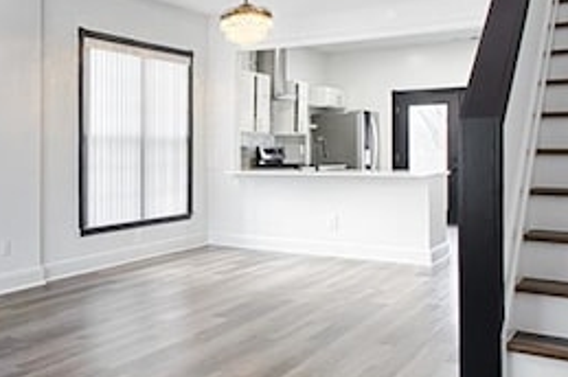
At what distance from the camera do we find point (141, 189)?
21.5 feet

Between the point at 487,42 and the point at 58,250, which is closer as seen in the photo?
the point at 487,42

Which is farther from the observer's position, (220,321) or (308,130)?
(308,130)

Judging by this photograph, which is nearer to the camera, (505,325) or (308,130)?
(505,325)

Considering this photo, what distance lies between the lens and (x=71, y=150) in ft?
18.1

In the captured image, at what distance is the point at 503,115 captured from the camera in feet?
8.44

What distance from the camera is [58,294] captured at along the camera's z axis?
15.7 ft

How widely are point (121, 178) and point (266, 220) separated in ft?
6.30

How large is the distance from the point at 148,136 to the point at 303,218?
1.94 metres

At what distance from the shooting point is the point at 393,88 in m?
10.4

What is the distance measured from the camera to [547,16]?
4196 millimetres

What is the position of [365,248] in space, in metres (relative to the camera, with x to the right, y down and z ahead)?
(0.76, 0.61, 7.00)

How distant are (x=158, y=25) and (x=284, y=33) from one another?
1446 mm

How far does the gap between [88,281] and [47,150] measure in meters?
1.19

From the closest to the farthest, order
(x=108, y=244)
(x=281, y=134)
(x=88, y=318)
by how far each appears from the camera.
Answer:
(x=88, y=318), (x=108, y=244), (x=281, y=134)

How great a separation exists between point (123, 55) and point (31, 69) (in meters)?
1.33

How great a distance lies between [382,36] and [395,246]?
7.08 feet

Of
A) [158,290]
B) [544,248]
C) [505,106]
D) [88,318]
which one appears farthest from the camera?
[158,290]

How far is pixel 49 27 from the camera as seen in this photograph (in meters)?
5.21

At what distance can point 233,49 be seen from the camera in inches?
294

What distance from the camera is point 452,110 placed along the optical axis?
405 inches

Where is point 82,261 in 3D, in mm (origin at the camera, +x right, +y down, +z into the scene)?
(-1853, 679, 5678)

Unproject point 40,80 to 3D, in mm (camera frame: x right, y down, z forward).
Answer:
(-2046, -916, 5088)
